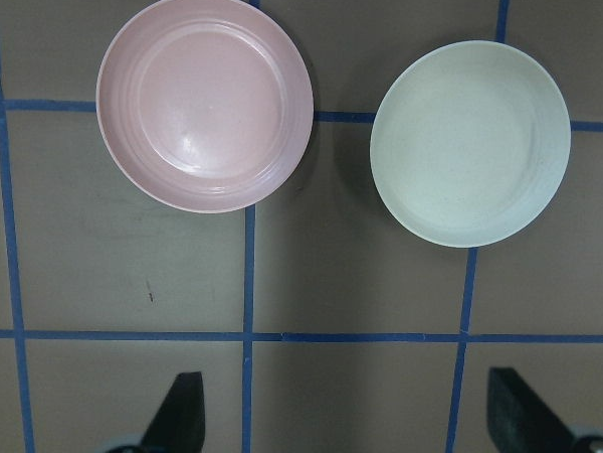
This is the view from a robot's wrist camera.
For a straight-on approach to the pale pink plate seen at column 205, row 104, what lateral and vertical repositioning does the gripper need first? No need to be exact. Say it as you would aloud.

left: four inches, then up: five inches

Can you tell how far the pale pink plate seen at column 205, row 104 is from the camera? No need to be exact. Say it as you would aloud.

eighteen inches

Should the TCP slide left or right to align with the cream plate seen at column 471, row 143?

right

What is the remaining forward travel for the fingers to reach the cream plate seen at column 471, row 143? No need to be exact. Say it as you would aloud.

thirteen inches

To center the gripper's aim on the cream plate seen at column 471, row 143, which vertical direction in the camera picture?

up

